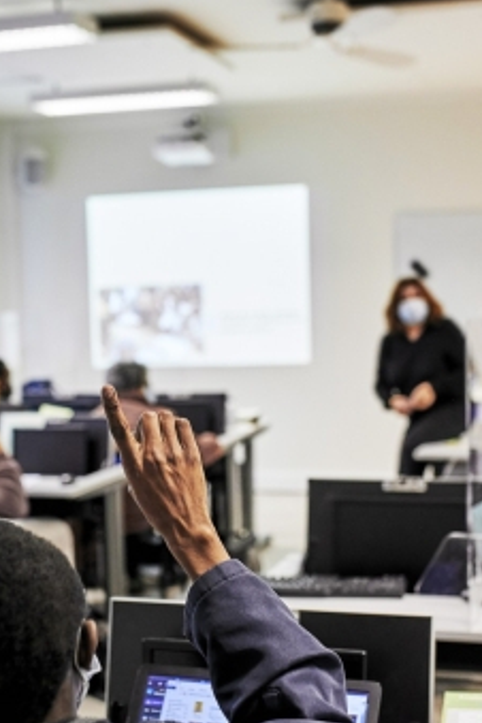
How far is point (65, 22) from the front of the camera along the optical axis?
5.43m

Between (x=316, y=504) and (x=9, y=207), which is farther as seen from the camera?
(x=9, y=207)

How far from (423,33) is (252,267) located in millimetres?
3049

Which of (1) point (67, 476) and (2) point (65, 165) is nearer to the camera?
(1) point (67, 476)

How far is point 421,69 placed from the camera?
26.1 feet

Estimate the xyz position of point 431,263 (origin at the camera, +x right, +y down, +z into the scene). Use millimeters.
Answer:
(1523, -781, 9079)

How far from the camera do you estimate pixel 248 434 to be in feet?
22.1

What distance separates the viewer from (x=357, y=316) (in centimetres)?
925

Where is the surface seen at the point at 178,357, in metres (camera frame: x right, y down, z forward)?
(-0.53, -0.04, 9.62)

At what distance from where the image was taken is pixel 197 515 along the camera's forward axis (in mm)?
1136

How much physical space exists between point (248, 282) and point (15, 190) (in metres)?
2.23

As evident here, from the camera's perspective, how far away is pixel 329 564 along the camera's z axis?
3.19 meters

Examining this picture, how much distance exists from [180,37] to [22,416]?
2.37 meters

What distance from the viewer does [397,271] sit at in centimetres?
911

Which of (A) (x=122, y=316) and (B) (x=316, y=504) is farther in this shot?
(A) (x=122, y=316)

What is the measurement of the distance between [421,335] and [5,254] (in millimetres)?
4520

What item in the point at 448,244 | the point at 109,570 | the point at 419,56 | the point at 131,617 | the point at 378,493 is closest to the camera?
the point at 131,617

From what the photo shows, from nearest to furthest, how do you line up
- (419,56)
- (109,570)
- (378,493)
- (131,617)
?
(131,617) < (378,493) < (109,570) < (419,56)

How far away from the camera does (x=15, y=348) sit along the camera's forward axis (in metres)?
9.75

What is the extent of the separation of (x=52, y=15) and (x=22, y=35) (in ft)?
0.83

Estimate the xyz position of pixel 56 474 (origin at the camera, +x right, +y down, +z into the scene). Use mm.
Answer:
(-871, 534, 5339)

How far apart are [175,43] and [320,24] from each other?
103cm

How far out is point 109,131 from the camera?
9.72m
